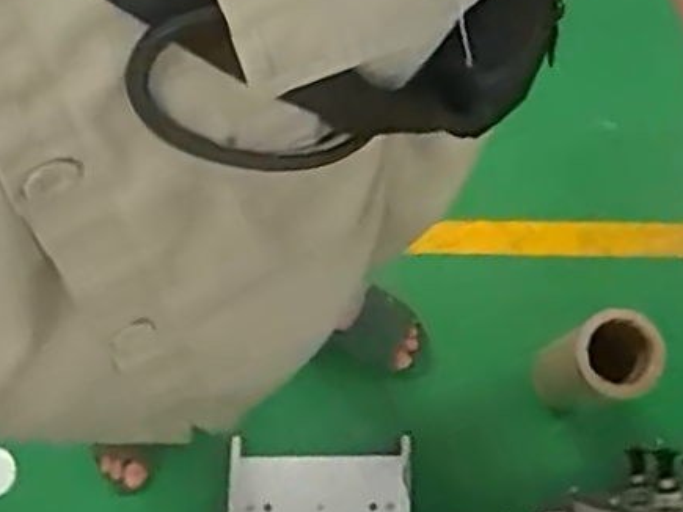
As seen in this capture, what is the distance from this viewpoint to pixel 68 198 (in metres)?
0.27

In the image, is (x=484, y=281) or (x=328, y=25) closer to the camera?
(x=328, y=25)

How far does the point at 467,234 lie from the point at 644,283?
10.70 inches

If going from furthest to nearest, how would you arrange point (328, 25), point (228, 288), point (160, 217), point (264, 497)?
1. point (264, 497)
2. point (228, 288)
3. point (160, 217)
4. point (328, 25)

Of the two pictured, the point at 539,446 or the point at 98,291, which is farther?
the point at 539,446

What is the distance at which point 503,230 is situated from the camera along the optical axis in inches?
56.43

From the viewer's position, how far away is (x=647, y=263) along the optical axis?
137.6 cm

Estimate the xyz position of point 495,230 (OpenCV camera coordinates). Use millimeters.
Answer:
(235, -40, 1439)

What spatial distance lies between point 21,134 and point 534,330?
125.4 cm

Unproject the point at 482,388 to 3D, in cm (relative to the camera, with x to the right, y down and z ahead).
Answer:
(21.3, 19.8, 142.8)

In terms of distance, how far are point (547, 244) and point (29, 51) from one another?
1.25 meters

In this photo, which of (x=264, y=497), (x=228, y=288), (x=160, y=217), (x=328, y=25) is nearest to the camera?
(x=328, y=25)

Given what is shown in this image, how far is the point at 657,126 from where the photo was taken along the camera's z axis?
1.31 metres

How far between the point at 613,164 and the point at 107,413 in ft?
3.54

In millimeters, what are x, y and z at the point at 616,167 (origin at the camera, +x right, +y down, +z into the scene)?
(398, -129, 1358)

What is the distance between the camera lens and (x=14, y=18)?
0.22 metres

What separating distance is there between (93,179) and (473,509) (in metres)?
1.16

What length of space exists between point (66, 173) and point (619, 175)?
119.8cm

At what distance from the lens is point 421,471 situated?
1.39 meters

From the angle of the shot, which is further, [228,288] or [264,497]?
[264,497]

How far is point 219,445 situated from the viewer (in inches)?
53.51

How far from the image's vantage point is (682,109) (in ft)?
4.23

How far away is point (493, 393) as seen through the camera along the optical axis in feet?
4.66
